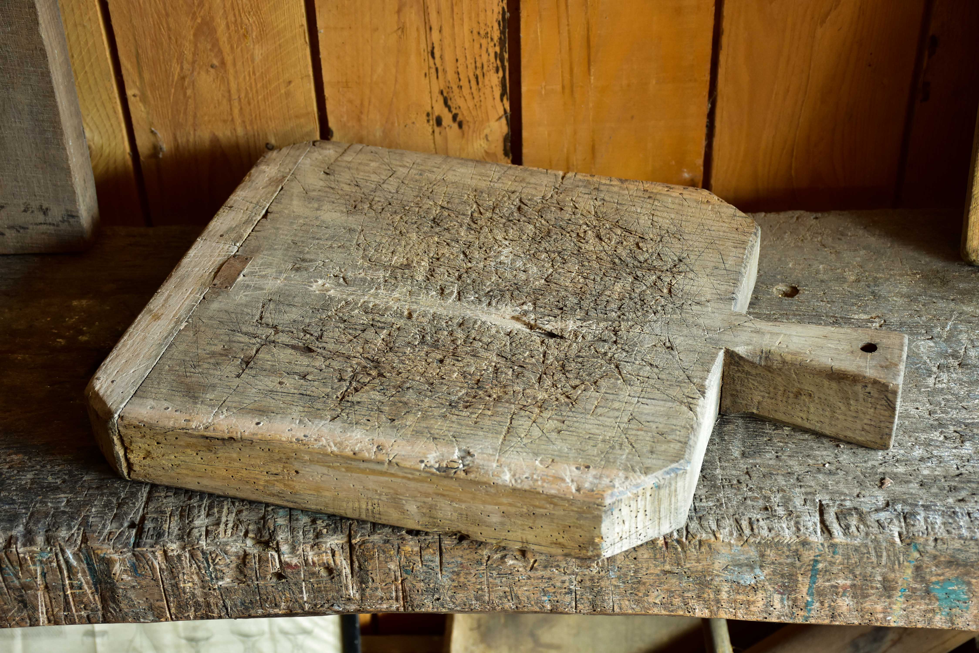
1. What's the camera depth reading for the cutting board handle at (814, 378)? Give it in cm. Answer in JSON.
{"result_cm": 73.1}
2. Taking depth into account, what's the distance between the cutting board handle at (814, 378) and the point at (63, 415)? Give it in cm. Answer in JSON.
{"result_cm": 44.8}
3. Please tell me the depth of the point at (870, 414) as seen from the camera. Give it in cm. Answer in JSON.
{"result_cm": 73.2}
4. What distance is the point at (898, 545) from the camera at? Give it in cm. Answer in JSON.
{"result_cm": 70.1}
5. How far is the point at (63, 415) from me, looking through this camera? Give it in cm. Answer in JSON.
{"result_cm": 80.2}
6. From this vantage point, how far off is the point at (491, 88)? Give it in cm. Answer in JSON.
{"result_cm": 97.6}
7. distance from the point at (898, 545) to the point at (870, 414)? Give it in cm. Answer in JSON.
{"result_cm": 7.5}
